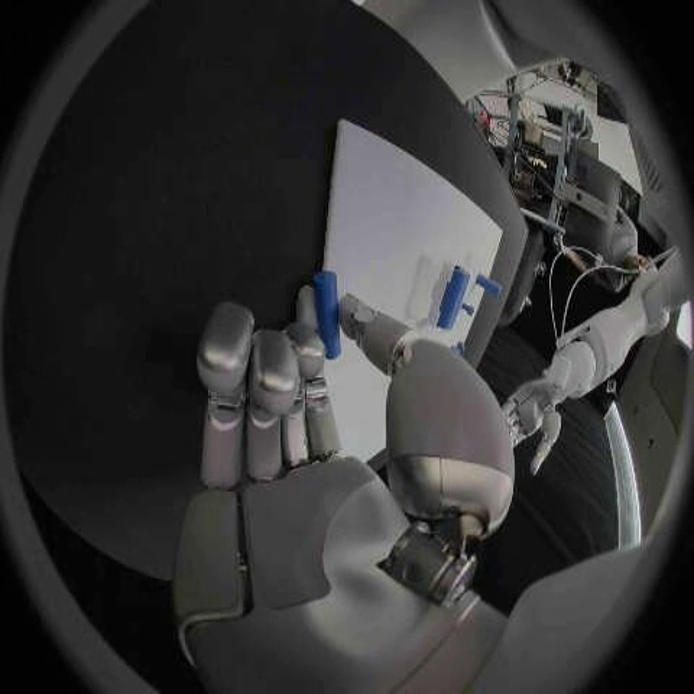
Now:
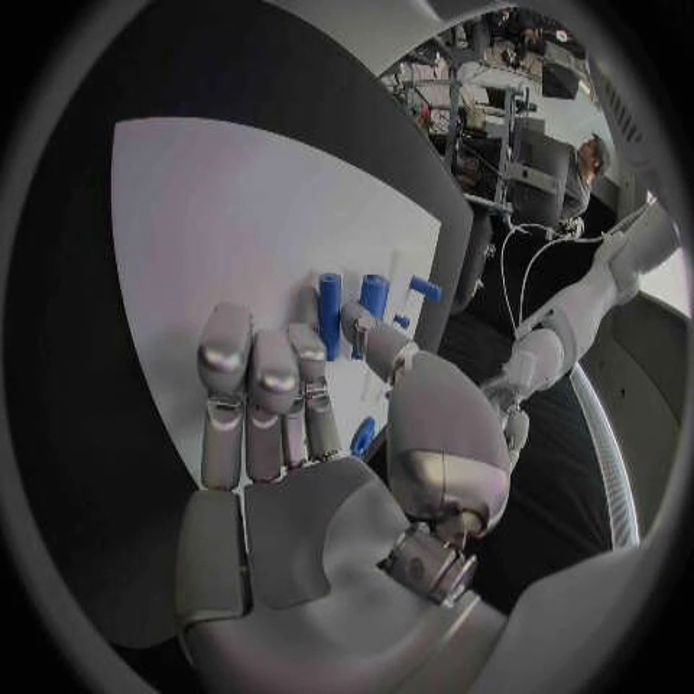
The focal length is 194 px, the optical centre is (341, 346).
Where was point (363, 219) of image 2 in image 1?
[457, 222]
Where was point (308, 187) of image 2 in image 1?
[435, 195]
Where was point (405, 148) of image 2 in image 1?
[484, 174]
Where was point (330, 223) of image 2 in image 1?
[441, 221]
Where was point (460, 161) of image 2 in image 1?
[518, 175]
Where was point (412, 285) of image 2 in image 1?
[478, 280]
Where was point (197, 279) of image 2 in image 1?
[377, 232]
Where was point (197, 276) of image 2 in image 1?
[377, 230]
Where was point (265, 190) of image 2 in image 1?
[416, 191]
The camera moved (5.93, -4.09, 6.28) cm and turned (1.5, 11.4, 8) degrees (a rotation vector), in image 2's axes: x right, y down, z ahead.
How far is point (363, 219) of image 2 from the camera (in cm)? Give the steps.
In image 1: (457, 222)
Lens distortion: too large to triangulate
Depth ≈ 14.2 cm
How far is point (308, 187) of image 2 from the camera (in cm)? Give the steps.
In image 1: (435, 195)
Lens distortion: too large to triangulate
Depth ≈ 10.0 cm
